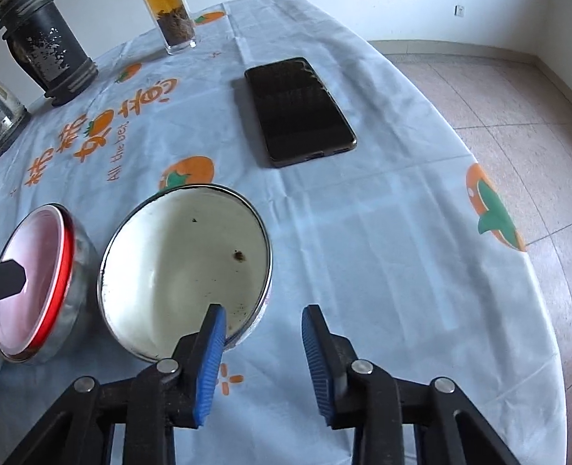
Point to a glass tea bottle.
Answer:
(167, 2)

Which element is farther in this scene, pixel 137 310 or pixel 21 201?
pixel 21 201

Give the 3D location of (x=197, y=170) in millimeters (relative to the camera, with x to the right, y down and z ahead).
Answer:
(-77, -55, 236)

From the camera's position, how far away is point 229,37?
0.379 meters

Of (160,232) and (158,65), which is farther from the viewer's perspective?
(158,65)

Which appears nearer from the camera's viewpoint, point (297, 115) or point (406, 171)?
point (406, 171)

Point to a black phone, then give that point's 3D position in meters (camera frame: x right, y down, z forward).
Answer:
(298,110), at (0.013, -0.114, 0.246)

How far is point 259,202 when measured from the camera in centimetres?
21.0

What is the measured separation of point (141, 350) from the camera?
12.6 cm

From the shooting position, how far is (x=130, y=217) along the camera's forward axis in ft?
0.523

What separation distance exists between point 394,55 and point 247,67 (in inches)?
79.07

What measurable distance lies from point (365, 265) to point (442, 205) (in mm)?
79

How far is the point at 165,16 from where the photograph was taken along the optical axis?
329mm

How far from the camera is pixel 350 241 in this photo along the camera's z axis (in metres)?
0.186

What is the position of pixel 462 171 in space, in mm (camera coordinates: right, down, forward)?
(149, -51, 199)

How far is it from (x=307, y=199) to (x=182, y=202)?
0.290ft

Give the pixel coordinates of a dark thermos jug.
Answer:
[43, 41]

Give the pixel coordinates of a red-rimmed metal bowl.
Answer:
(75, 286)

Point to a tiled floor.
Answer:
[534, 107]

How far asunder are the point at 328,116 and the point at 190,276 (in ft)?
0.587

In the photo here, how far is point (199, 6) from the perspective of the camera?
123.0 cm

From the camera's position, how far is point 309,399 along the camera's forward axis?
142mm
